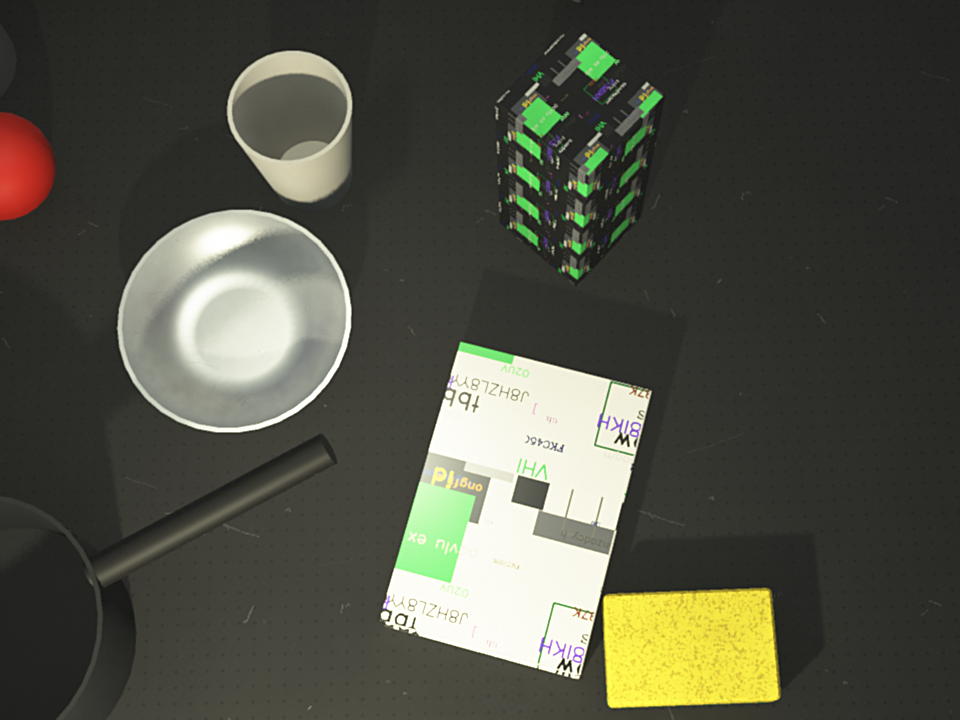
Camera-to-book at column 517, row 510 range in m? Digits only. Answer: 1.002
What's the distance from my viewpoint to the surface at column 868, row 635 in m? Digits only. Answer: 1.004
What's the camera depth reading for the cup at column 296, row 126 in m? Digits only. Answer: 1.093
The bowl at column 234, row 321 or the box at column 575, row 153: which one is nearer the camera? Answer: box
